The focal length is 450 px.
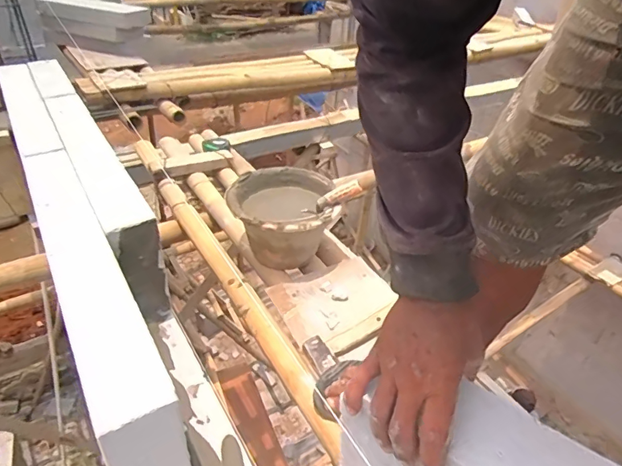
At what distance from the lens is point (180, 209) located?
1.162 metres

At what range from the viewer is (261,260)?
1.036 m

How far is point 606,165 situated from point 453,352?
232mm

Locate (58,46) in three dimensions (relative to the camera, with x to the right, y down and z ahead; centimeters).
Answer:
(-130.2, -96.5, 223.0)

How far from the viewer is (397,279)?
411 millimetres

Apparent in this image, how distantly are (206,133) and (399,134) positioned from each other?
4.277 ft

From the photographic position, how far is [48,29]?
6.880 feet

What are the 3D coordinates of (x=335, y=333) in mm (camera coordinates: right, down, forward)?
(47, 194, 883)

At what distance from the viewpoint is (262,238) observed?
0.980 meters

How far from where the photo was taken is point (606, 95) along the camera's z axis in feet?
1.311

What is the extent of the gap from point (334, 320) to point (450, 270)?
0.560 metres

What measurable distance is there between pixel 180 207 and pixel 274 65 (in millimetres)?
1177

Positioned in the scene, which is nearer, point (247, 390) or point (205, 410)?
point (205, 410)

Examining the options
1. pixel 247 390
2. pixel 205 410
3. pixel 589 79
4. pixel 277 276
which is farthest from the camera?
pixel 247 390

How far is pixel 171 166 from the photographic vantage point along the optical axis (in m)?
1.329

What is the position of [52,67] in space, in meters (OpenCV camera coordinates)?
(-0.697, -0.446, 1.167)

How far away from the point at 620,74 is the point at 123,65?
221.3 cm

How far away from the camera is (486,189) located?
0.488m

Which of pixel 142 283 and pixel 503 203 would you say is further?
pixel 142 283

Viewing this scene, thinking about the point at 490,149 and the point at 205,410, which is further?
the point at 205,410

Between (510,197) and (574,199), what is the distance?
0.189 ft

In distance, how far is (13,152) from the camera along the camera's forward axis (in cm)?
128.8

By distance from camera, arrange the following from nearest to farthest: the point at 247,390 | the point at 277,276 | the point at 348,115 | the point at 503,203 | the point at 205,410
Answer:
the point at 503,203 < the point at 205,410 < the point at 277,276 < the point at 348,115 < the point at 247,390
